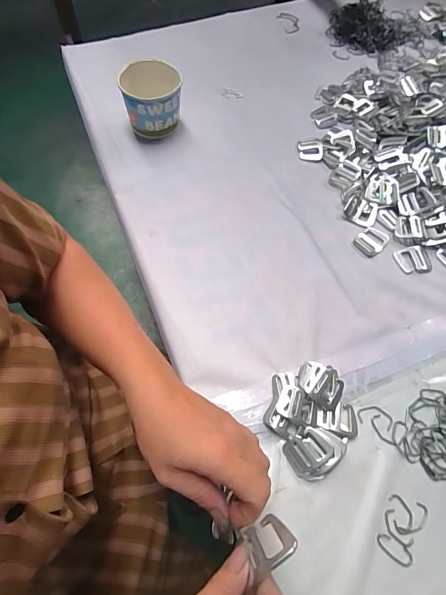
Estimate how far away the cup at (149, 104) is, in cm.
56.6
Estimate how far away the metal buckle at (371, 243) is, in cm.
49.4
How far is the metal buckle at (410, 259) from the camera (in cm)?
47.6
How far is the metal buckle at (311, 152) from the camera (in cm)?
56.4
